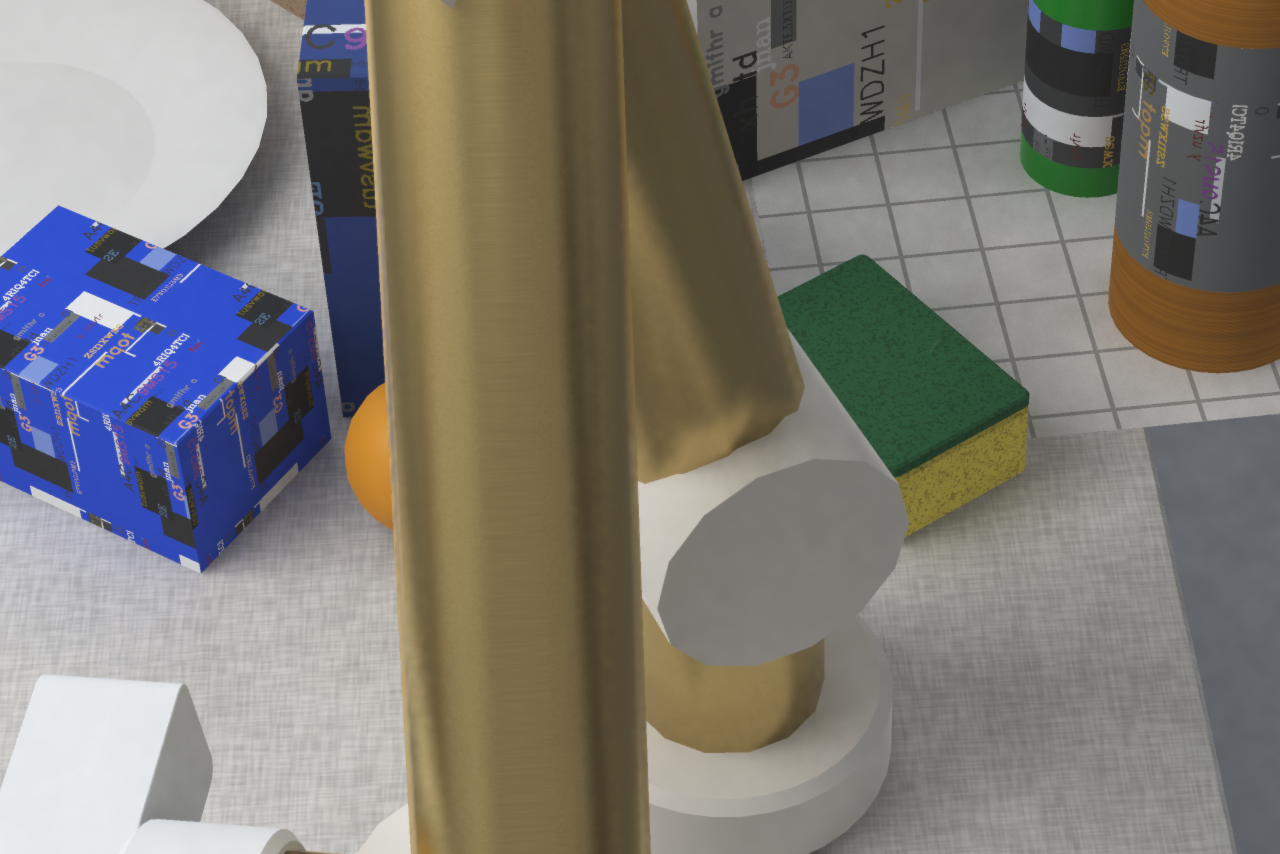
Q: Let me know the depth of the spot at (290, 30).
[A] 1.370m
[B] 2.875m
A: [A]
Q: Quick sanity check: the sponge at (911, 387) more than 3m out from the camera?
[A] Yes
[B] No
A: [B]
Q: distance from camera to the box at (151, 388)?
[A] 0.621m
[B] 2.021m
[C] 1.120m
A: [C]
